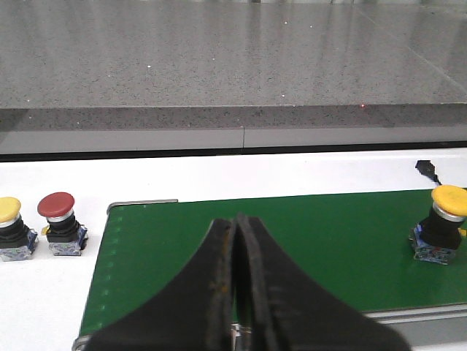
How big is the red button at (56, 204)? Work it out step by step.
True span ≈ 3.7 cm
Opposite edges: (38, 204), (73, 204)
Span in the image = 73 - 38 = 35 px
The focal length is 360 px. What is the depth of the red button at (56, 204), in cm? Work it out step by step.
Distance from the camera = focal length × true span / span in the image = 360 × 3.7 / 35 = 38.1 cm
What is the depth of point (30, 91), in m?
0.56
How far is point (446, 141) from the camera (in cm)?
63.6
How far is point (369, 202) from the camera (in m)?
0.42
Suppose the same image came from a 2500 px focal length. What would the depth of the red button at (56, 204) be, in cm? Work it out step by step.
Distance from the camera = focal length × true span / span in the image = 2500 × 3.7 / 35 = 264.3 cm
